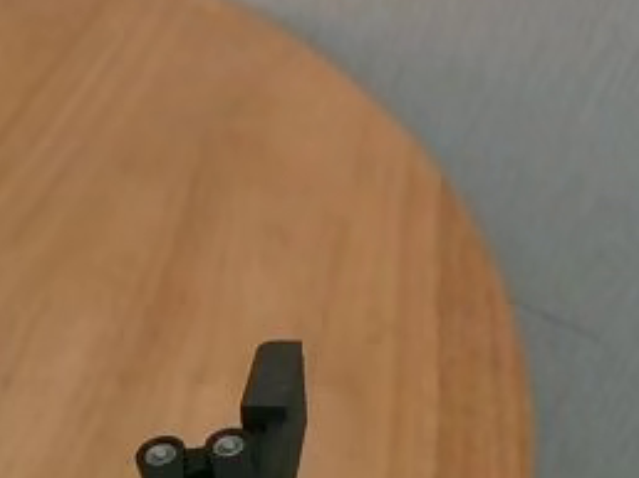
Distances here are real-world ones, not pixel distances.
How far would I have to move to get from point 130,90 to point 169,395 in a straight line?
0.190 m
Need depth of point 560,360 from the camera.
0.636 m
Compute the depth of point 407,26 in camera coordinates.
0.558 m
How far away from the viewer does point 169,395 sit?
0.339 m
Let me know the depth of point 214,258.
0.398 m
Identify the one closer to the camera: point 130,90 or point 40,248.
Point 40,248
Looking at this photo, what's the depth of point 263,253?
0.409 m
